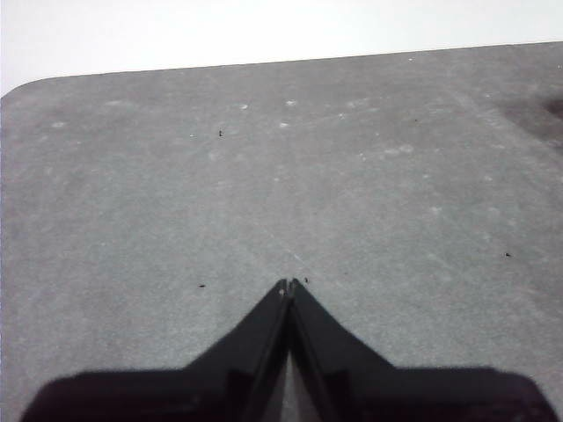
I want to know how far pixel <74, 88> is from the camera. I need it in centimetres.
approx. 63.4 centimetres
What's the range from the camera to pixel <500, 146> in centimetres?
approx. 42.0 centimetres
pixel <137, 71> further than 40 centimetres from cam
yes
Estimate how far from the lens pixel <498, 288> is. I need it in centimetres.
approx. 26.4 centimetres
